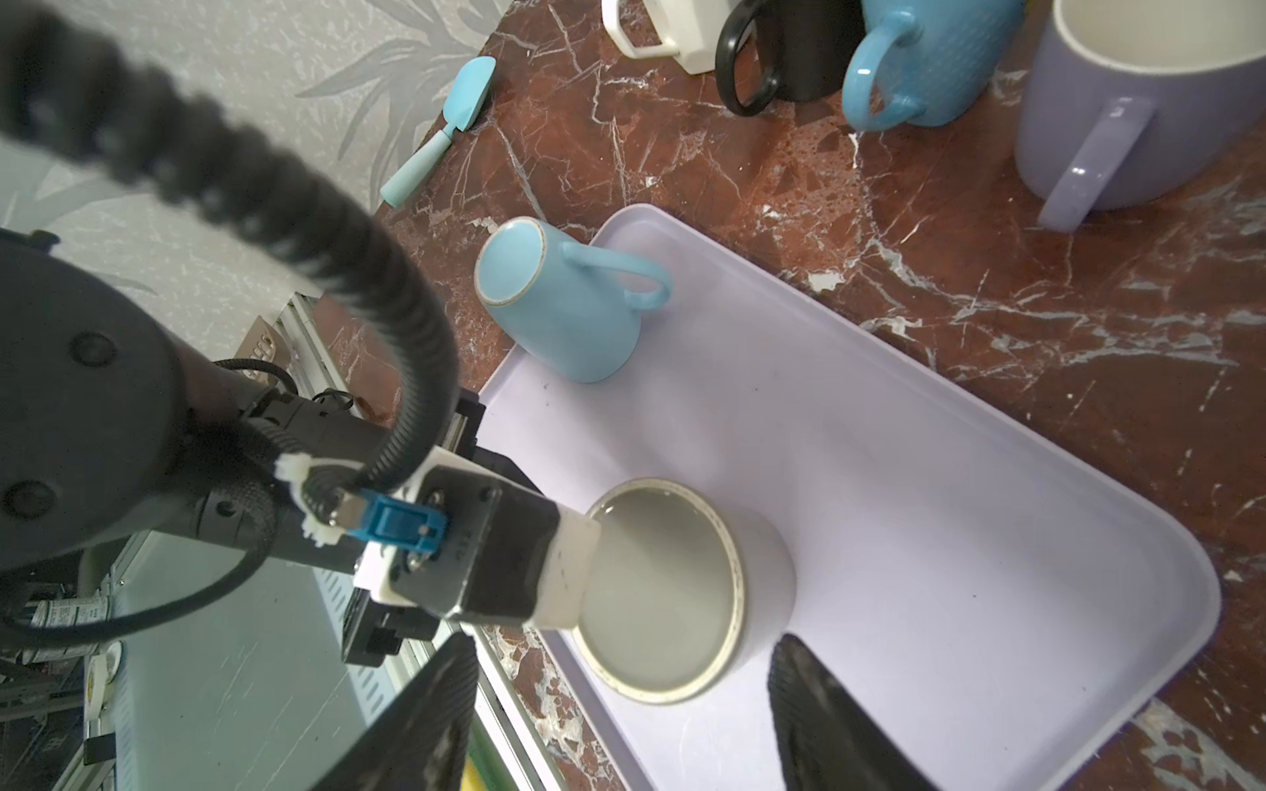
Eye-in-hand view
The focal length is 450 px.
If detections are sorted by top-left-origin y in descending order, which comes first, the white mug seen at [692, 42] or the light-blue mug seen at [551, 292]? Answer: the light-blue mug
Suppose the image were accidentally flipped horizontally. Would the grey ceramic mug seen at [1145, 91] then show up to the left or right of the white mug seen at [692, 42]? Answer: left
Which should a helper touch first if told to work through the objects from right to left in this photo, the grey ceramic mug seen at [1145, 91] or the white mug seen at [692, 42]? Answer: the grey ceramic mug
If the lens is focused on the grey ceramic mug seen at [1145, 91], should I tell the photographer to turn the focus nearer or farther to sharpen the white mug seen at [692, 42]? Answer: farther
